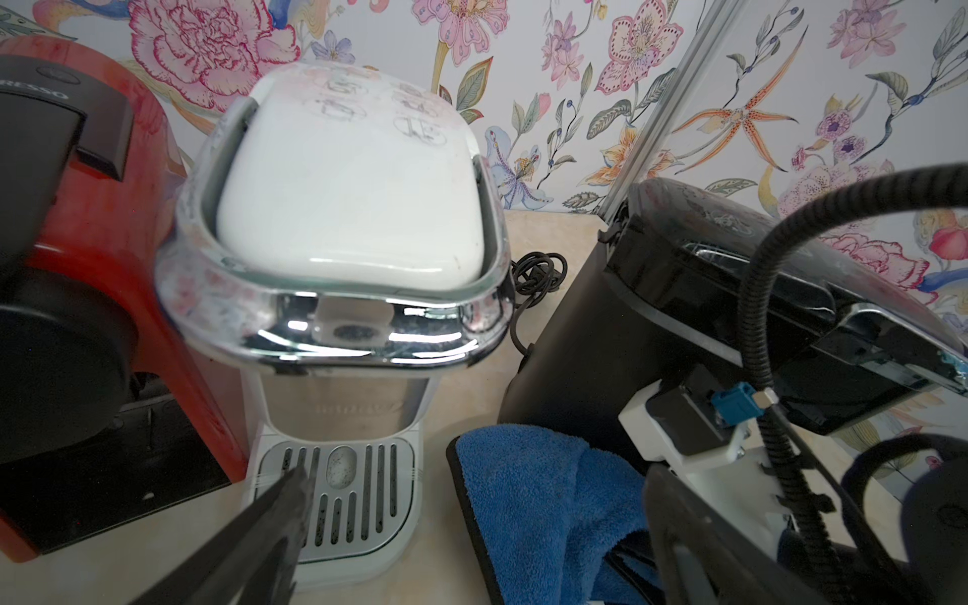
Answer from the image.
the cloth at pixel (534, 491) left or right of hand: Right
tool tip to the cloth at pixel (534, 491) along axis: 0.08 m
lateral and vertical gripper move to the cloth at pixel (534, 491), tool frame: Right by 0.03 m, down by 0.11 m
